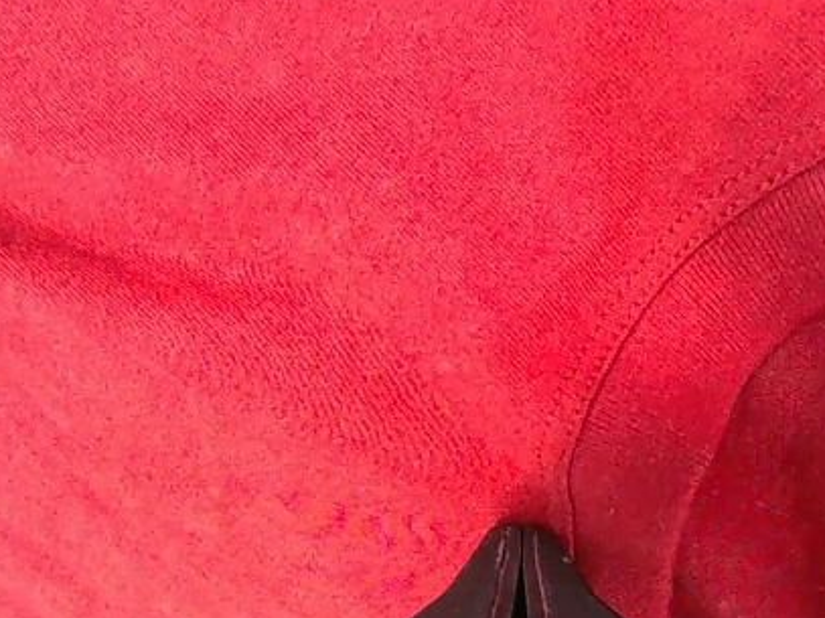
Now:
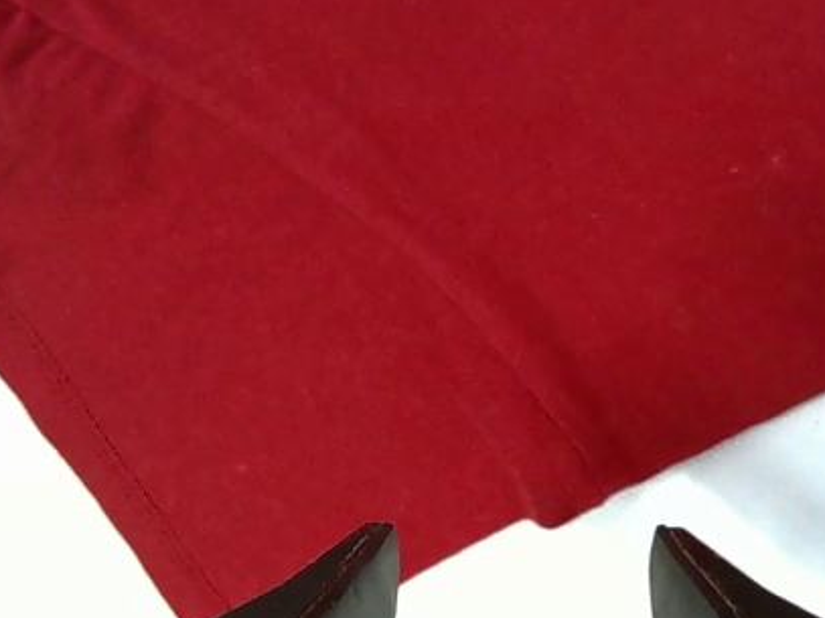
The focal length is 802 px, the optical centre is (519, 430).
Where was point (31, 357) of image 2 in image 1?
out of view
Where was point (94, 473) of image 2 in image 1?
out of view
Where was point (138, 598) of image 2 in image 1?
out of view
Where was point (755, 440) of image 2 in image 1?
out of view
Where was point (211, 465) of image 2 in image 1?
out of view
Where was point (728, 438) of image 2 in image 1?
out of view
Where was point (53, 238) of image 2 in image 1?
out of view
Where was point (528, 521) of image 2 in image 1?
out of view
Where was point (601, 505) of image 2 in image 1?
out of view
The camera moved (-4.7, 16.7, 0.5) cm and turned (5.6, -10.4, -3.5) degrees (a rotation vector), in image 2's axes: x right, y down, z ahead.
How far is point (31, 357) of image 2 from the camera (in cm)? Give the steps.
In image 1: out of view, so can't triangulate
Depth by eye ≈ 26.4 cm
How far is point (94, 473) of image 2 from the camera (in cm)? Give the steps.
In image 1: out of view, so can't triangulate
Depth by eye ≈ 27.3 cm
